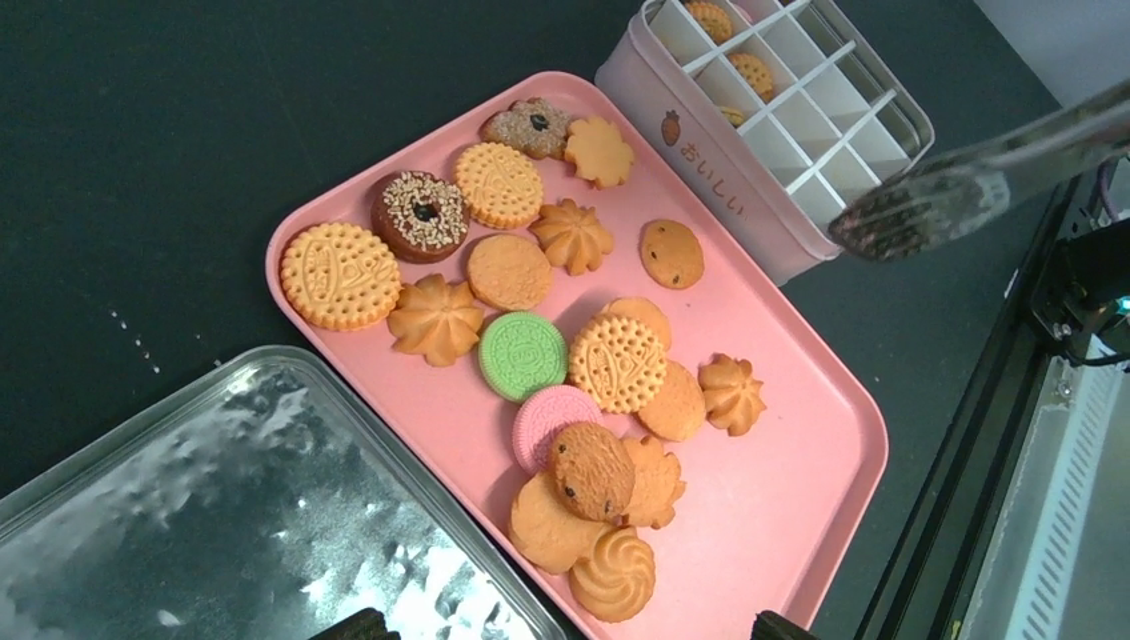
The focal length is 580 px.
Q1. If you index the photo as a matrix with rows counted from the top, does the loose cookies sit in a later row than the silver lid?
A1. no

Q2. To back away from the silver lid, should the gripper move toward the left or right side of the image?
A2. right

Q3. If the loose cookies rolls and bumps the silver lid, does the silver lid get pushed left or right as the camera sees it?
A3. left

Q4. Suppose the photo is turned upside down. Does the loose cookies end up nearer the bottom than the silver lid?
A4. yes

